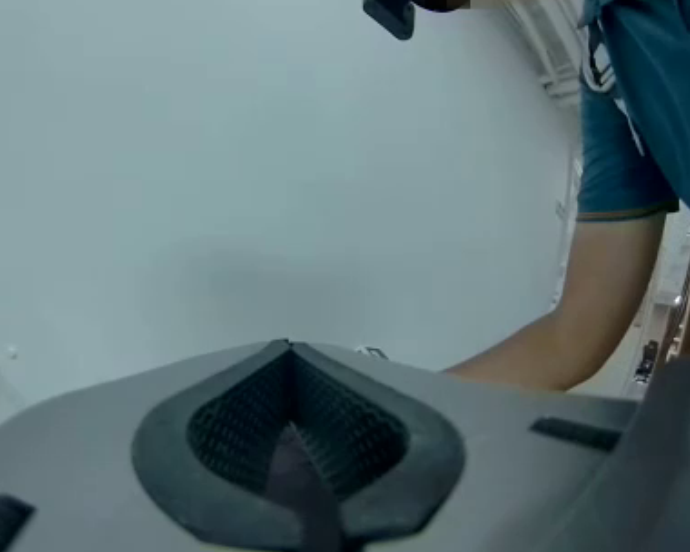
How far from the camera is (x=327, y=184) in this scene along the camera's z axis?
2.471 ft

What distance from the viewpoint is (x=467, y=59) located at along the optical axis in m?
0.985

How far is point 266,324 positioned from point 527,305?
5.864 feet

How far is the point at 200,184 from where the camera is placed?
56.8cm

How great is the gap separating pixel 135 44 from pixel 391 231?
0.929 m

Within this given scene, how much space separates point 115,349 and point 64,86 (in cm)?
67.0

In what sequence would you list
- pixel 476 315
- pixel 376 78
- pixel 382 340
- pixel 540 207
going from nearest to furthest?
pixel 376 78 < pixel 382 340 < pixel 476 315 < pixel 540 207

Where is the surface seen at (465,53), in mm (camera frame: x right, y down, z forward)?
(608, -958, 973)

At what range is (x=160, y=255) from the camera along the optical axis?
1.857 feet

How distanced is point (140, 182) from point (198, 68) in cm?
32.4

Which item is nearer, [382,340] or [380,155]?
[380,155]

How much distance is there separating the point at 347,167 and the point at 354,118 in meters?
0.158

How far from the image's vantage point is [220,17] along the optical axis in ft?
1.481

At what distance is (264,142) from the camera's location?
0.621 metres

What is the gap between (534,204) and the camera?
1.582 m

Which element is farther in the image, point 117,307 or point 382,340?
point 382,340

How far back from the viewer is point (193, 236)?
596mm

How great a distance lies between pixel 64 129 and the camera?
0.351 meters

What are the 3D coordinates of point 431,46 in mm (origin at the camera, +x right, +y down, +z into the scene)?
(393, -875, 851)

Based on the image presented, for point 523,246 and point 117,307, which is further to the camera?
point 523,246

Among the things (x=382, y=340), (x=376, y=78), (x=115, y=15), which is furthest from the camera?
(x=382, y=340)

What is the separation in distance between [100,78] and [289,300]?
0.767 meters

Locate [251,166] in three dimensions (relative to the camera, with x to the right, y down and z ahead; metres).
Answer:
(-0.232, -0.274, 0.622)
